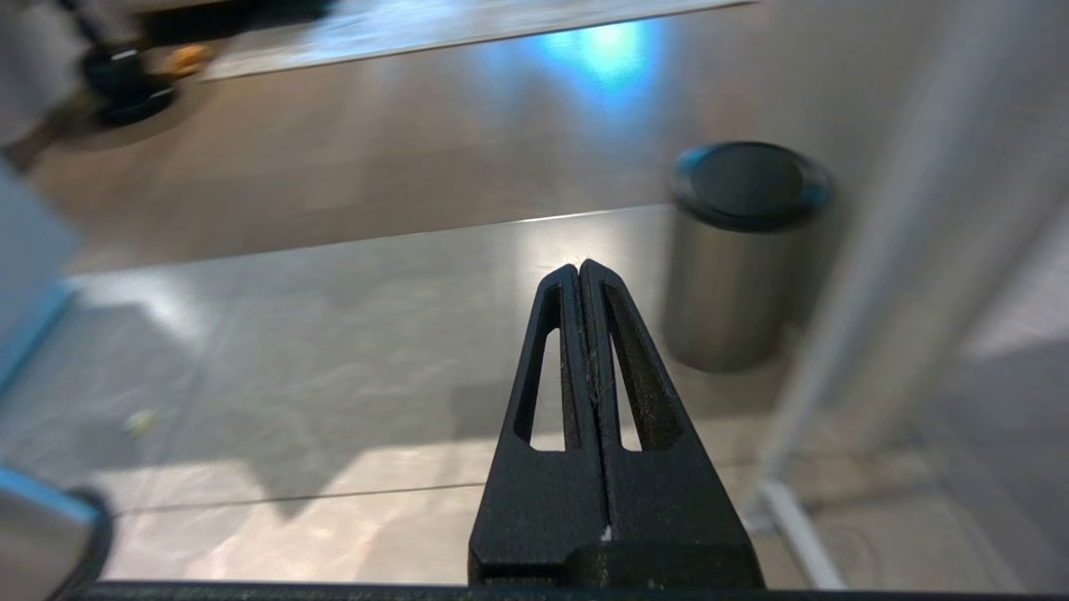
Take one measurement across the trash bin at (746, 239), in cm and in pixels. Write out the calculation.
Real size ~ 35.0 cm
Opposite edges: (740, 369), (752, 141)
Apparent size = sqrt((752 - 740)**2 + (369 - 141)**2) = 228 px
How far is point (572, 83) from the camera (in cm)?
155.3
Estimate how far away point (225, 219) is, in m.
1.307
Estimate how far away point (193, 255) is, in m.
1.222
